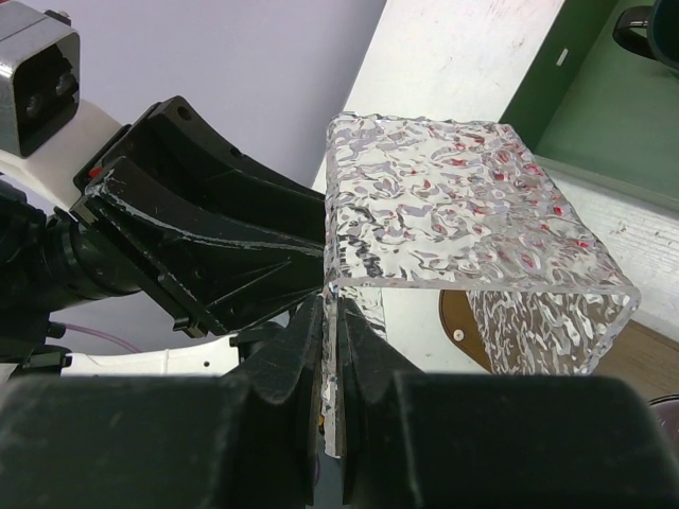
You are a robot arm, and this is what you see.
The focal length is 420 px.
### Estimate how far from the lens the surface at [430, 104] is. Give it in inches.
Estimated at 21.3 inches.

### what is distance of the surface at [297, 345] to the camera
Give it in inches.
The camera is 3.8 inches from the surface at [297, 345].

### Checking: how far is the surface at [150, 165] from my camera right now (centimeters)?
19.8 centimeters or so.

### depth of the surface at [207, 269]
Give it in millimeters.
202 millimeters.

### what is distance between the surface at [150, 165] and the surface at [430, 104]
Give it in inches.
~17.0 inches

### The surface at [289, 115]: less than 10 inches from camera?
nope

